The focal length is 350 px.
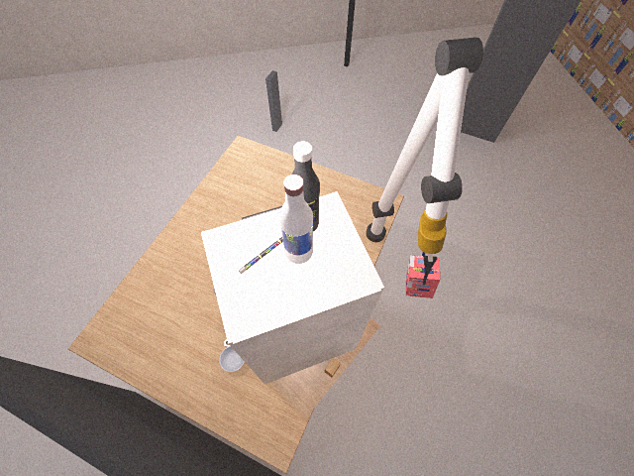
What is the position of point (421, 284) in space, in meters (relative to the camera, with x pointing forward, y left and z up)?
(0.940, -0.278, -0.122)

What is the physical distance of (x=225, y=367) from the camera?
1.13 metres

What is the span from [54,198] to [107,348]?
5.173ft

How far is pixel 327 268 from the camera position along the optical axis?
730 millimetres

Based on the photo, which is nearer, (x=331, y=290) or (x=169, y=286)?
(x=331, y=290)

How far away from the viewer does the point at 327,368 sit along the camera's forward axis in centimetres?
110.3

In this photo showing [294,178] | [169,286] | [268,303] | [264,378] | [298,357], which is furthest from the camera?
[169,286]

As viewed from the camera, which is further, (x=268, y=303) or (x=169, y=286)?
(x=169, y=286)

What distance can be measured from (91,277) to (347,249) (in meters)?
1.83

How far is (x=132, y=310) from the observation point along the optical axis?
1238mm

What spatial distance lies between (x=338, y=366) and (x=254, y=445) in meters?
0.33

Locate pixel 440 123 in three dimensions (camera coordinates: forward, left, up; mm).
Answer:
(676, -236, 219)

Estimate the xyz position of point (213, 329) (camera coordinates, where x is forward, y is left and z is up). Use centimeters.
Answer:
(120.8, 35.4, -31.3)

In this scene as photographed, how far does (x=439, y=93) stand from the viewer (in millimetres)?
697

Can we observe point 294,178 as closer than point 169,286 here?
Yes

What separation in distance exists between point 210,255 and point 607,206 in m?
2.58

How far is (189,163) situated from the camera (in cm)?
240.6

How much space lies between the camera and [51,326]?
1.85m

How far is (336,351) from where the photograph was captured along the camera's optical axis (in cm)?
109.0

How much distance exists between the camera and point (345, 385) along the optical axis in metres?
1.72

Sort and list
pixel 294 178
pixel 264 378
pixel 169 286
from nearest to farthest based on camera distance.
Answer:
pixel 294 178, pixel 264 378, pixel 169 286

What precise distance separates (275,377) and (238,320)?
49.5 cm

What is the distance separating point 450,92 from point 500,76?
1868 mm
